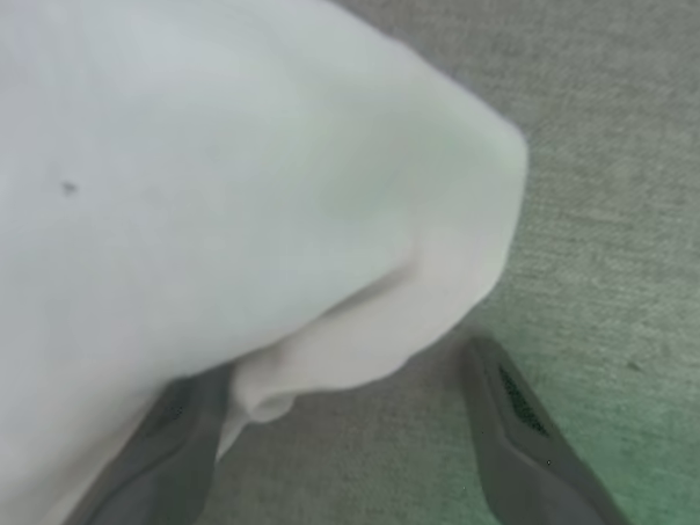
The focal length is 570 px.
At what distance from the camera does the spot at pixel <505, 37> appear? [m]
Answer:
Maybe 0.099 metres.
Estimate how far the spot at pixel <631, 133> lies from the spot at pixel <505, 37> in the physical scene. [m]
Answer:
That's roughly 0.027 metres.
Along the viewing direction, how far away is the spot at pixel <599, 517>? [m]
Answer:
Estimated at 0.069 metres.
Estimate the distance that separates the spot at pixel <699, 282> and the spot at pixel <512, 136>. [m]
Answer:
~0.039 metres
